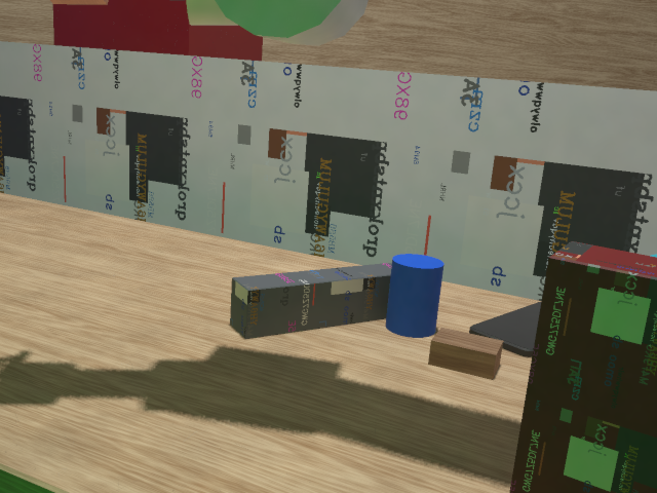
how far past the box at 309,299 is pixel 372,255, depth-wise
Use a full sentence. The extra depth of pixel 372,255 over the box at 309,299 is 43.3 centimeters.
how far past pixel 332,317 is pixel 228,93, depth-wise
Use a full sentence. The extra depth of pixel 228,93 over pixel 332,317 is 46.4 centimeters.
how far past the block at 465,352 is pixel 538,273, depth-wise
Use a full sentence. The extra depth of pixel 538,273 over the block at 465,352 is 39.0 centimeters.
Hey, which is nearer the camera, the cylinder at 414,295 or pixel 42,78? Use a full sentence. For the cylinder at 414,295 versus pixel 42,78, closer to the camera is the cylinder at 414,295.
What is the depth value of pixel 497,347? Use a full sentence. The depth of pixel 497,347 is 55.8 centimeters.
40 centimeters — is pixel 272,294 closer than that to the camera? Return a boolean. False
